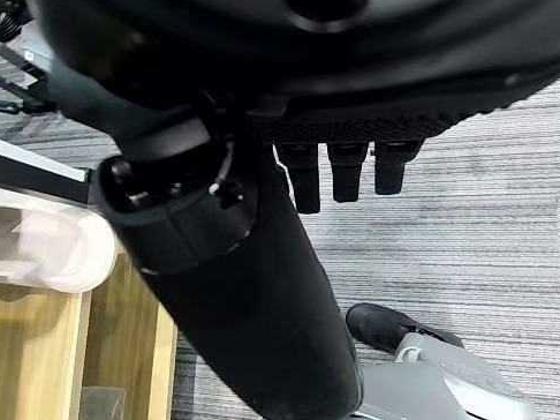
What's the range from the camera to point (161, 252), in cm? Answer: Estimated at 6 cm.
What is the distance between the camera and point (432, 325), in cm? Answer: Looks like 53 cm.
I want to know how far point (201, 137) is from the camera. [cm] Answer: Maybe 6 cm.
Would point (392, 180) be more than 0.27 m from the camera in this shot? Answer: no
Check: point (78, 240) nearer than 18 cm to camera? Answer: no
